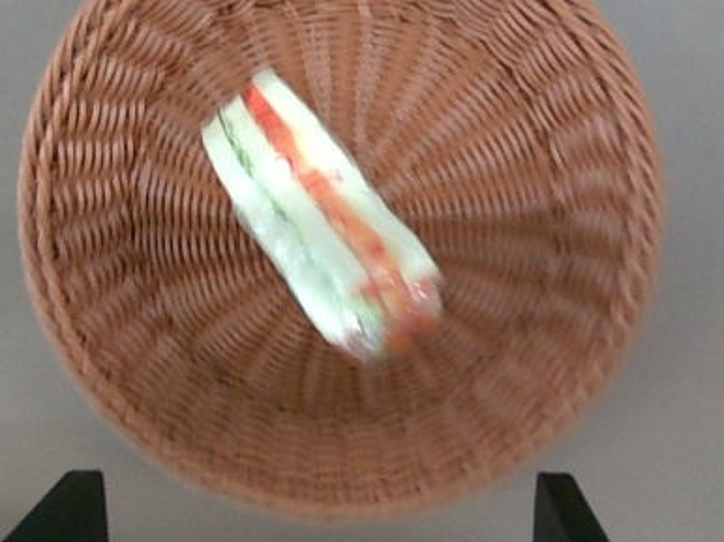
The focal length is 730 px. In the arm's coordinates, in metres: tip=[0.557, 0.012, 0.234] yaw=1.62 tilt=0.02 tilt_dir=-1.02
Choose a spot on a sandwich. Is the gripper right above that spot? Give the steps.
Sandwich: pixel (323, 210)
Where the gripper would land: (349, 346)
Gap right in the picture ≈ -0.011 m
Gap up in the picture ≈ 0.046 m
Picture right, in the arm's axes = (cos(yaw), sin(yaw)) = (cos(1.62), sin(1.62)) = (-0.049, 0.999)
Picture up, in the arm's axes = (-sin(yaw), cos(yaw)) = (-0.999, -0.049)
Move = gap right × picture right + gap up × picture up = -0.011 × (-0.049, 0.999) + 0.046 × (-0.999, -0.049) = (-0.045, -0.013) m
Goal = tip + move = (0.557, 0.012) + (-0.045, -0.013) = (0.512, -0.001) m
Distance to move = √((-0.045)² + (-0.013)²) = 0.047 m
Lined up (within 0.02 m)? 0.047 ≥ 0.02, so no
